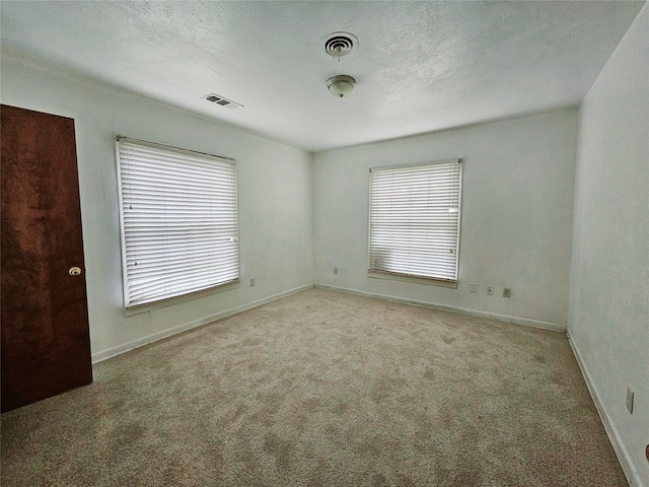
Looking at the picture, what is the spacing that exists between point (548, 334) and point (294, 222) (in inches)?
149

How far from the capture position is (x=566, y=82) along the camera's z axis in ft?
7.77

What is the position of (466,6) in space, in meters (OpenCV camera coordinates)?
(0.80, -1.33, 1.50)

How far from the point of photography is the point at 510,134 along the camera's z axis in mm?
3289

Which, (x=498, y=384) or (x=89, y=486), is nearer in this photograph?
(x=89, y=486)

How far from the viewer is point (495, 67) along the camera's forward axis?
6.91 feet

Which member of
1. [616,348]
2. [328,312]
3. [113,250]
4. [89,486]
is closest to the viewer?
[89,486]

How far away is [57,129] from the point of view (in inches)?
78.7

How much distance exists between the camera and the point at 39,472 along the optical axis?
1406 mm

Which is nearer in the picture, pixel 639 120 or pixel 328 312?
pixel 639 120

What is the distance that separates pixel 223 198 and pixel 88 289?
1.71 meters

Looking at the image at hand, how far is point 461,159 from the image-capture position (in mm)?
3605

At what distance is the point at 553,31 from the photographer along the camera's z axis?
171 centimetres

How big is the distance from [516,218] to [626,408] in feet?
7.58

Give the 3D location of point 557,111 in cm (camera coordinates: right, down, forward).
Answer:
(260, -148, 300)

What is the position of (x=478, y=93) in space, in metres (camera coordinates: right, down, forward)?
(1.47, -1.43, 2.57)

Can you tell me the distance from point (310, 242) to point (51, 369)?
12.3 ft

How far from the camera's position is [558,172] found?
3055 mm

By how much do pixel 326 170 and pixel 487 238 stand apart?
2.83 meters

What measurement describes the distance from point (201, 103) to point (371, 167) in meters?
2.60

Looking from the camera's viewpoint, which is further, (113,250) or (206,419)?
(113,250)

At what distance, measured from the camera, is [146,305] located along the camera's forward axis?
112 inches

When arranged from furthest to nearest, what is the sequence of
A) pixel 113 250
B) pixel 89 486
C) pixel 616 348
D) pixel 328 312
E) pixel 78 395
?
pixel 328 312 → pixel 113 250 → pixel 78 395 → pixel 616 348 → pixel 89 486
